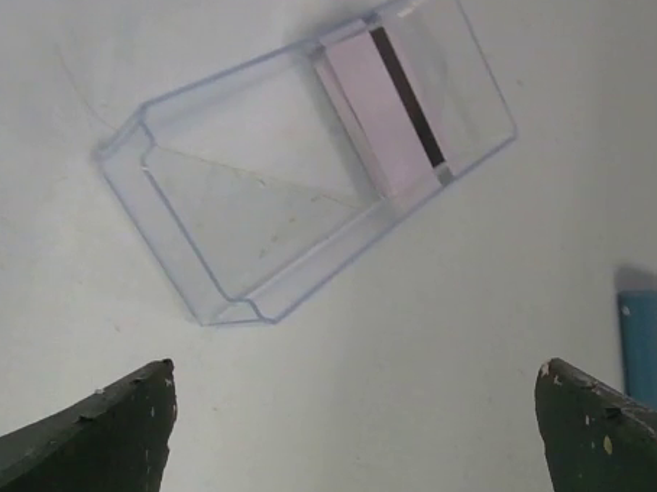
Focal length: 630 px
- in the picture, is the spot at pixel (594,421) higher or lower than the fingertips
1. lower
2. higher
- 1.
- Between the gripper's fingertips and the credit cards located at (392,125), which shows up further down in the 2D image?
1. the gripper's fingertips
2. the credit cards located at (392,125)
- 1.
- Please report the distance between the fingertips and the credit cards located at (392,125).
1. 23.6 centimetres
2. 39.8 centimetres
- 1.
